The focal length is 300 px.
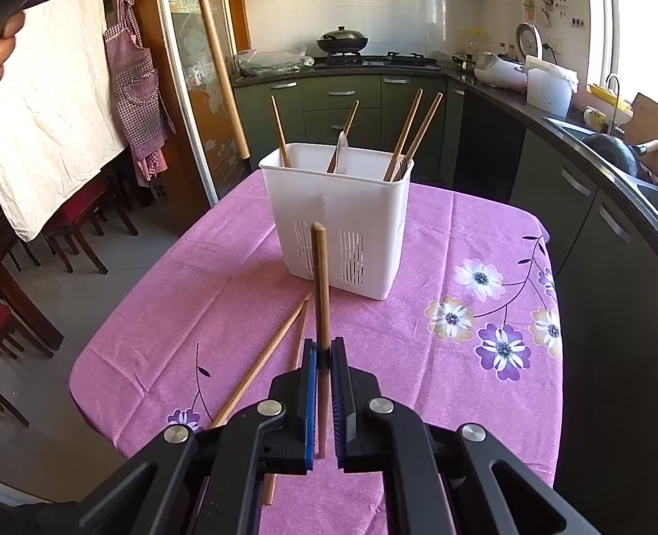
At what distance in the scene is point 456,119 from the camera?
4.571 feet

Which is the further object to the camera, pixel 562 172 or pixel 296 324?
pixel 562 172

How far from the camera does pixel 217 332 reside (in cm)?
32.6

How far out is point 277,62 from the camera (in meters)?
1.47

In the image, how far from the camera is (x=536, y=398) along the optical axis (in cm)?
23.3

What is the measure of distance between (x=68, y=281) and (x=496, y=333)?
2374 mm

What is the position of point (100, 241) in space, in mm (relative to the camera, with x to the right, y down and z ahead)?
(-1751, -218, 1786)

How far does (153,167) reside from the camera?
4.055 feet

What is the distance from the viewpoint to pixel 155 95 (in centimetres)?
99.9

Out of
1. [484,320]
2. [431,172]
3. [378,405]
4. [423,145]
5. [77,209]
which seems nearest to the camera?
[378,405]

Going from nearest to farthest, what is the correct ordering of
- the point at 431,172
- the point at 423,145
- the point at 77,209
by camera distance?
the point at 77,209
the point at 423,145
the point at 431,172

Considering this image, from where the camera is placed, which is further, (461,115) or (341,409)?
(461,115)

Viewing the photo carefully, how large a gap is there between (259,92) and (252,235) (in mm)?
1485

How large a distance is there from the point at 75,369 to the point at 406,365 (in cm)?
43.5

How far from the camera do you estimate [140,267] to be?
1528 mm

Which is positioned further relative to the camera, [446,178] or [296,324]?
[446,178]

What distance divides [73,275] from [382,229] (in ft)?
7.45

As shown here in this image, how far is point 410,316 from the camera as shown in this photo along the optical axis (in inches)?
12.82

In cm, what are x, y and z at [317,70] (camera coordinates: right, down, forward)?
(-5.5, -112.2, 142.3)

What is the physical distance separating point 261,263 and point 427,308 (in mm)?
226

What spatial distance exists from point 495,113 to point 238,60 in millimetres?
1489

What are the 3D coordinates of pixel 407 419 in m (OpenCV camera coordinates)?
(0.022, 0.041, 0.071)

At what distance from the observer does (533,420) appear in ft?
0.71
